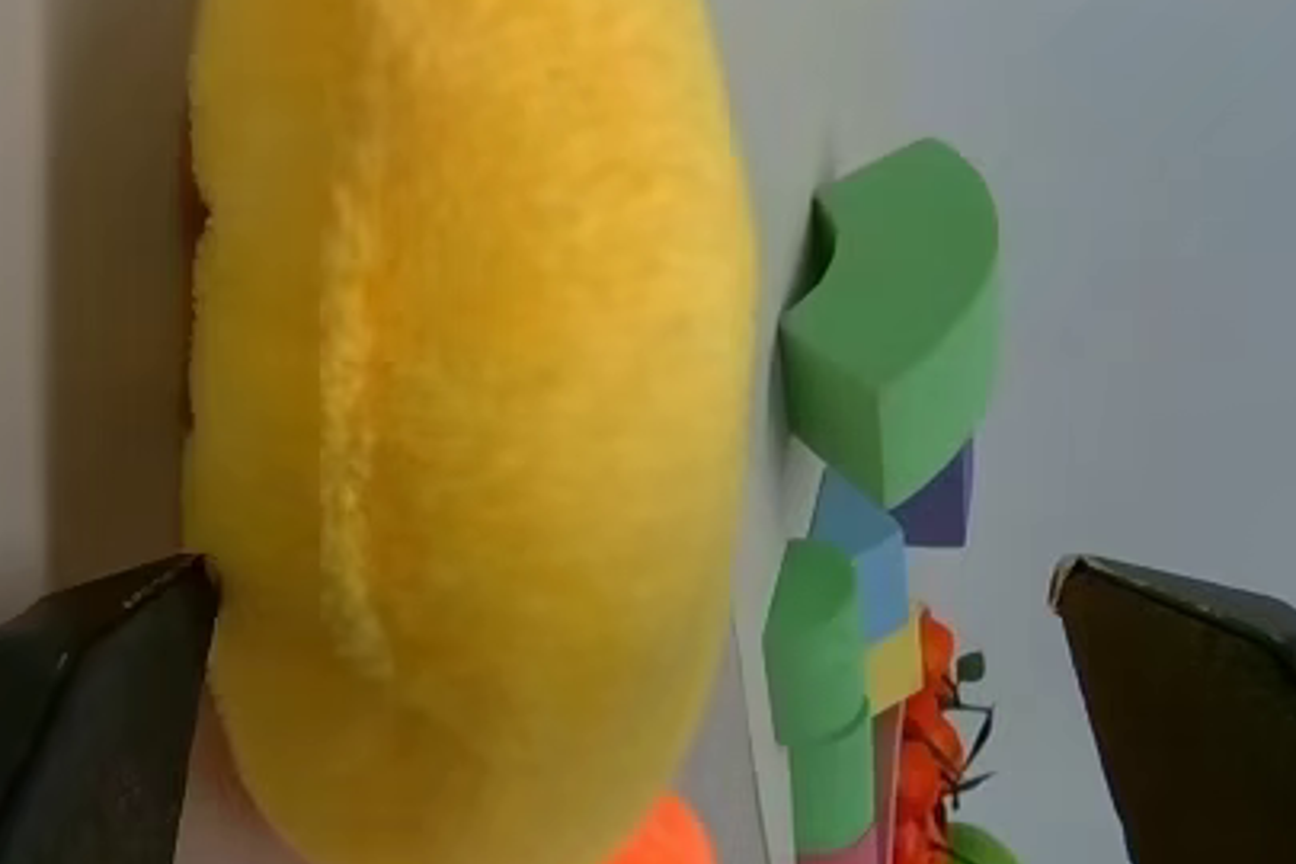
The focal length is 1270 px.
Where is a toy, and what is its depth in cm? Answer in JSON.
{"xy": [472, 369], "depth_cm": 8.7}
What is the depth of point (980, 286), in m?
0.36
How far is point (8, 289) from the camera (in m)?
0.10
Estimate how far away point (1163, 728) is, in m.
0.09
